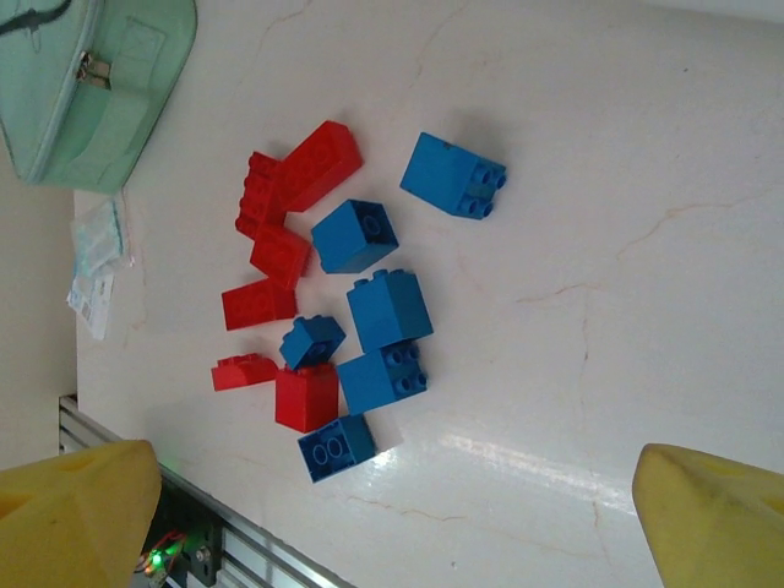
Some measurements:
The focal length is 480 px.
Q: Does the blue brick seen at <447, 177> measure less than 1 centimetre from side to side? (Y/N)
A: N
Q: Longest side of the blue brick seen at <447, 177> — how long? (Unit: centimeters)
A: 4.8 centimetres
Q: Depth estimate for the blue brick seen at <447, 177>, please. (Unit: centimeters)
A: 24.2 centimetres
